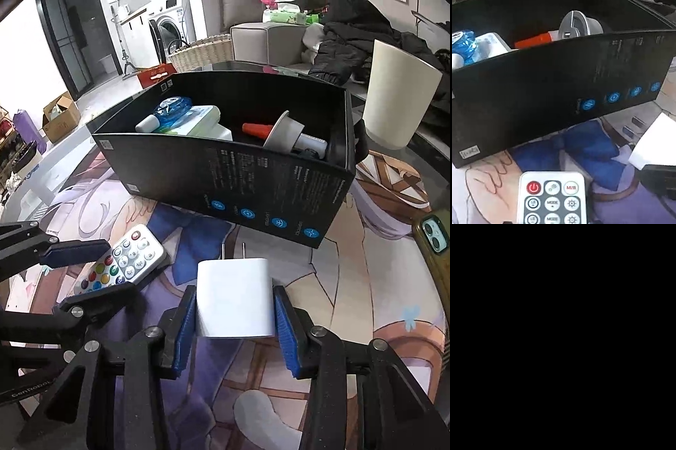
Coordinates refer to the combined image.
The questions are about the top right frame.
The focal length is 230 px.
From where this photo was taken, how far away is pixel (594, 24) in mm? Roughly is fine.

179 mm.

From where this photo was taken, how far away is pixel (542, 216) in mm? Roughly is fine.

114 mm.

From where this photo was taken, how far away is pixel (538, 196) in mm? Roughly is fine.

122 mm.

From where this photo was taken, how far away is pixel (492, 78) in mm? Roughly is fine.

108 mm.

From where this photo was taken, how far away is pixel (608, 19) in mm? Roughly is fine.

210 mm.

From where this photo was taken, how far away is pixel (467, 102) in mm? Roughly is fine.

110 mm.

